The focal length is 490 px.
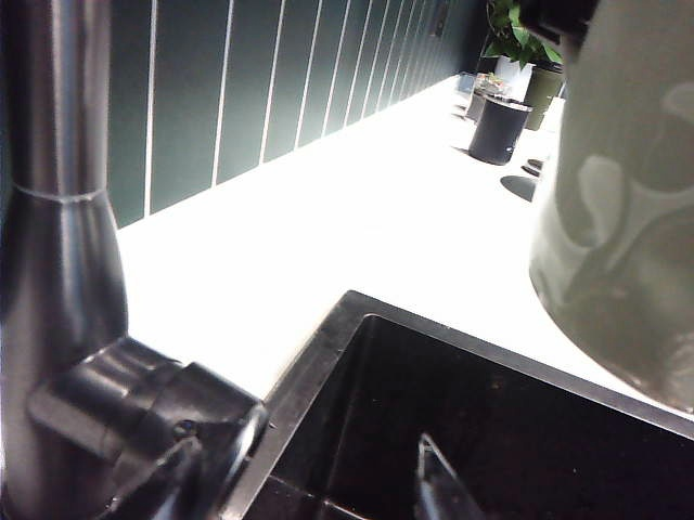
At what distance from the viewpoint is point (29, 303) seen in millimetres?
145

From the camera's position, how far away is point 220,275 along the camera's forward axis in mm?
383

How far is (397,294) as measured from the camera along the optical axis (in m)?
0.421

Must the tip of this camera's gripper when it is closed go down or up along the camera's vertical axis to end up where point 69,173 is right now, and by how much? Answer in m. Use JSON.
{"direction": "up", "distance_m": 0.062}

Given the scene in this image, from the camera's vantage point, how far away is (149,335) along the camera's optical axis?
0.307 meters

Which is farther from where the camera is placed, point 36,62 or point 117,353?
point 117,353

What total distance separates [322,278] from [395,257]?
0.098 m

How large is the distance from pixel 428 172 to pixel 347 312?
44.6 centimetres

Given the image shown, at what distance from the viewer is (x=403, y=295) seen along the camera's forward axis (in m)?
0.424

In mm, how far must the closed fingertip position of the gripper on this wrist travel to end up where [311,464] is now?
268

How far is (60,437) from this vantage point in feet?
0.545

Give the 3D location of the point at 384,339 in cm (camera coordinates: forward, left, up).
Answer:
(38.0, -2.2, -6.1)

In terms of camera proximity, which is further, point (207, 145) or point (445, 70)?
point (445, 70)

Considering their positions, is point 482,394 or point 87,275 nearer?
point 87,275

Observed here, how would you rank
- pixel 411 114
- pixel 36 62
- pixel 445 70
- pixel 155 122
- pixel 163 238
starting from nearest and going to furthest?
pixel 36 62
pixel 155 122
pixel 163 238
pixel 411 114
pixel 445 70

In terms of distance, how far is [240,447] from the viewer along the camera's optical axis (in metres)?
0.148

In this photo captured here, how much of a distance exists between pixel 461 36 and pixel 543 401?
1.177 meters

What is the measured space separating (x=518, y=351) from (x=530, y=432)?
61 mm

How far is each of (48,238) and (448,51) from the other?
1.223m

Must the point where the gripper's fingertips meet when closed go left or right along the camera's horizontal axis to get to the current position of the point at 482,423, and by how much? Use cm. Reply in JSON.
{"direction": "right", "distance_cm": 10.7}

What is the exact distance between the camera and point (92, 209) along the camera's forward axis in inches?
5.67

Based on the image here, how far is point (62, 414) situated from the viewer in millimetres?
158

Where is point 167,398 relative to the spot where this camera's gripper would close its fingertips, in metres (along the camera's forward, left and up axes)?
(0.058, 0.049, -0.005)

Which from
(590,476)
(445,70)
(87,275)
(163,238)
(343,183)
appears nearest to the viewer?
(87,275)

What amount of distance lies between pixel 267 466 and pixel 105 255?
13.8 centimetres

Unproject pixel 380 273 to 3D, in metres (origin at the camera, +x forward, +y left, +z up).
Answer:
(0.447, -0.022, -0.011)

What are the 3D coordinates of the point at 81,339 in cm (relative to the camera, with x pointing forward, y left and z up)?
(15.5, 8.6, -2.4)
